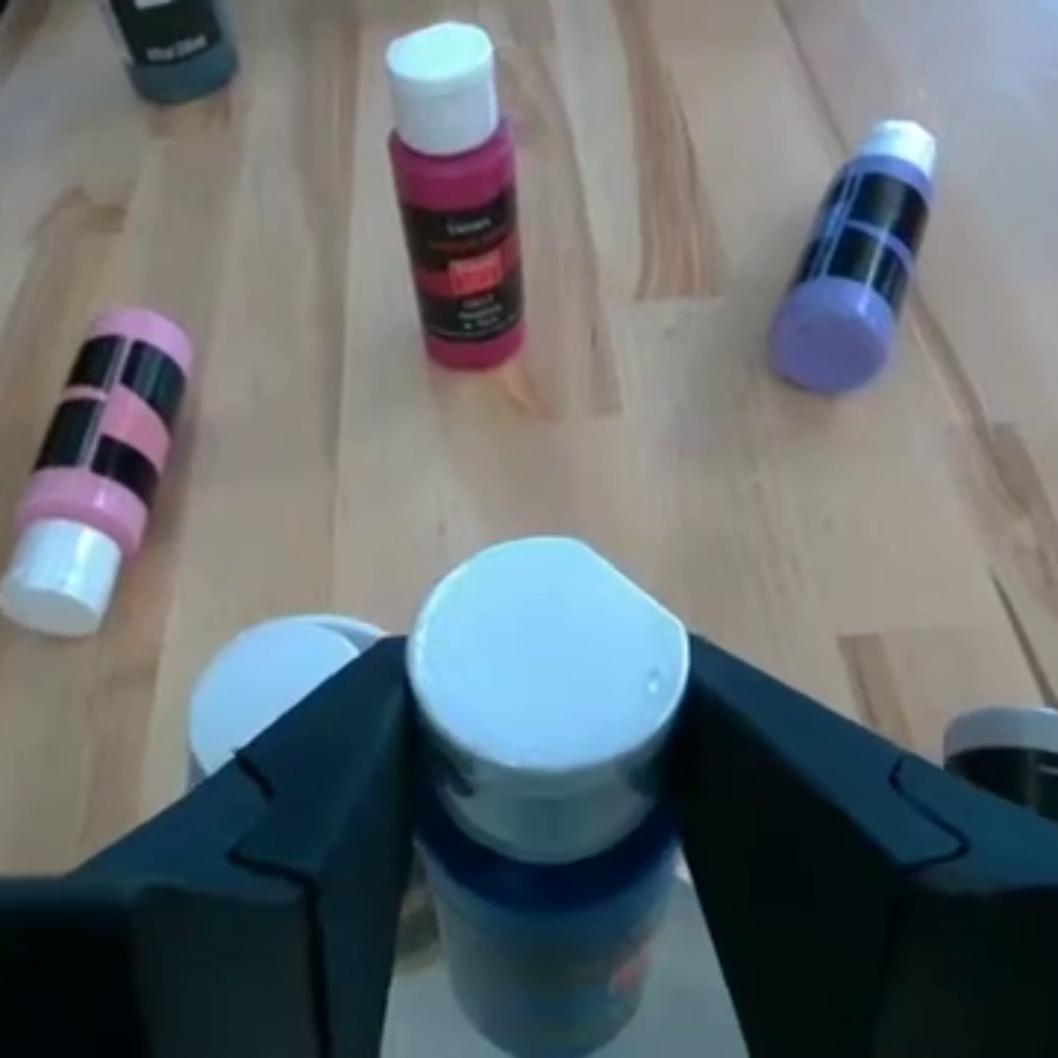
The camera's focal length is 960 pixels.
### In pixel coordinates, is x of the dark blue paint bottle at (542, 794) minus x of the purple bottle at (844, 265) negative or positive?
A. negative
B. positive
A

### If the purple bottle at (844, 265) and the pink bottle at (92, 468) were packed in a box in reverse order from how the photo shows them, which side would the pink bottle at (92, 468) be on, left or right?
A. right
B. left
A

### If the dark blue paint bottle at (542, 794) were pushed toward the right edge of the photo, would it get horizontally farther from the pink bottle at (92, 468)?
A. no
B. yes
B

### Which is safer from a crop that removes the bottom part of the photo, the dark blue paint bottle at (542, 794) or the pink bottle at (92, 468)?
A. the pink bottle
B. the dark blue paint bottle
A

### Tearing strips off a print of this image starting at its bottom, which of the purple bottle at (844, 265) or the pink bottle at (92, 468) is torn away first?
A. the pink bottle
B. the purple bottle
A

### Moving the purple bottle at (844, 265) and the dark blue paint bottle at (542, 794) only sideways so that one eclipses the other as seen from the camera, which gets eclipsed, the dark blue paint bottle at (542, 794) or the purple bottle at (844, 265)?
A. the dark blue paint bottle
B. the purple bottle
B

